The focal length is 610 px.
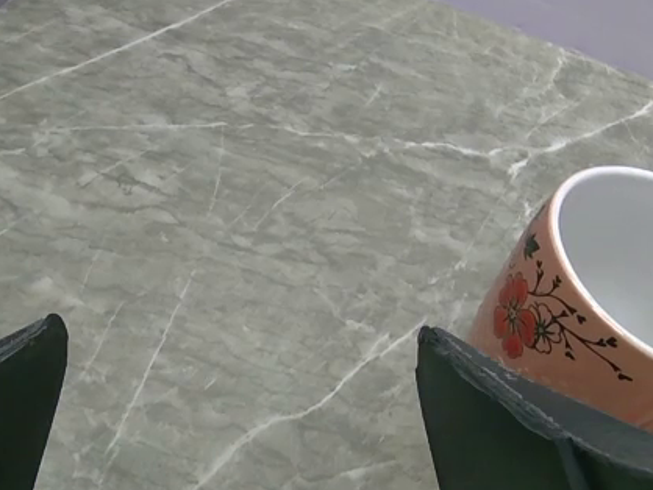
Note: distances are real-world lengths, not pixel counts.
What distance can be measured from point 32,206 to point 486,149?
0.846 ft

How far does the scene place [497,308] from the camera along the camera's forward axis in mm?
221

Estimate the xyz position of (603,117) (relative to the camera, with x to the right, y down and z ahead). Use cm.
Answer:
(18.4, -8.5, 42.9)

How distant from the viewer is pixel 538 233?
0.198 m

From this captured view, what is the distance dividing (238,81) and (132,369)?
0.193 metres

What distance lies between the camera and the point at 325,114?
362mm

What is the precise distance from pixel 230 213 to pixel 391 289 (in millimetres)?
86

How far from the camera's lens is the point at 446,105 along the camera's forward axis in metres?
0.396

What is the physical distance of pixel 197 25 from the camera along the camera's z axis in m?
0.386

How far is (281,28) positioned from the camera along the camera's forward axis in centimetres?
40.5

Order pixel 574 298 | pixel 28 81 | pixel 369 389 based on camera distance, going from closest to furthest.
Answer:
pixel 574 298 < pixel 369 389 < pixel 28 81

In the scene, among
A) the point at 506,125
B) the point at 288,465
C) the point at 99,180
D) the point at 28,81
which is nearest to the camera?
the point at 288,465

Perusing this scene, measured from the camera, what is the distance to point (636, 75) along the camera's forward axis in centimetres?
47.4

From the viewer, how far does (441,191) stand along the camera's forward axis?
0.345 m

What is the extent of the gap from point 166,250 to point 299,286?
0.063 metres

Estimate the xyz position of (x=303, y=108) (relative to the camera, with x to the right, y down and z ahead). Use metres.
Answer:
(-0.014, -0.080, 0.361)

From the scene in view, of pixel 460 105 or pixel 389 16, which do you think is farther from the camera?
pixel 389 16

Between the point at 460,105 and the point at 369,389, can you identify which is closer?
the point at 369,389

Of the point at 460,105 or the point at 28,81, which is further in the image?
the point at 460,105

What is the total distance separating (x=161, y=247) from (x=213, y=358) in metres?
0.061

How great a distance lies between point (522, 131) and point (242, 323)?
0.762ft

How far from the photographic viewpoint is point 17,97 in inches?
12.23

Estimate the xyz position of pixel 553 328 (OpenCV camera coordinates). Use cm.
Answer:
(6.8, 2.5, 19.2)
